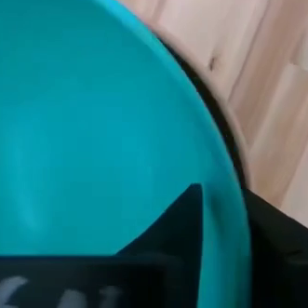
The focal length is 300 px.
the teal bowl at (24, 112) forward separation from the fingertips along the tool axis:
0.035 metres
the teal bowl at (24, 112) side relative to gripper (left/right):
left
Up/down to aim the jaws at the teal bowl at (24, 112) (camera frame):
up
